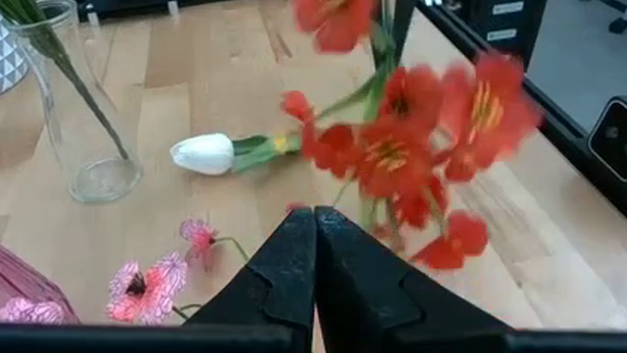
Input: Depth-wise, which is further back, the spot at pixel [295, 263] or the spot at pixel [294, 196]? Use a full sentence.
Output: Checking the spot at pixel [295, 263] against the spot at pixel [294, 196], the farther from the camera turns out to be the spot at pixel [294, 196].
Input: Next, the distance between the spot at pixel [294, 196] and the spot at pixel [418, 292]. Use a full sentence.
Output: In the real scene, the spot at pixel [294, 196] and the spot at pixel [418, 292] are separated by 0.295 m, point to point.
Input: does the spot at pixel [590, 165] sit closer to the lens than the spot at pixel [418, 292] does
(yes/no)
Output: No.
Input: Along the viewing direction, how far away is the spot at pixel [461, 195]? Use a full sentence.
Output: The distance from the camera to the spot at pixel [461, 195] is 0.363 m.
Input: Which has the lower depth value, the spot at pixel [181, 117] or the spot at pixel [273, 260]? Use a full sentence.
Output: Between the spot at pixel [181, 117] and the spot at pixel [273, 260], the one closer to the camera is the spot at pixel [273, 260].
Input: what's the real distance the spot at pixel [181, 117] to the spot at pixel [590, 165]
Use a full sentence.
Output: The segment joining the spot at pixel [181, 117] and the spot at pixel [590, 165] has a length of 0.334 m.
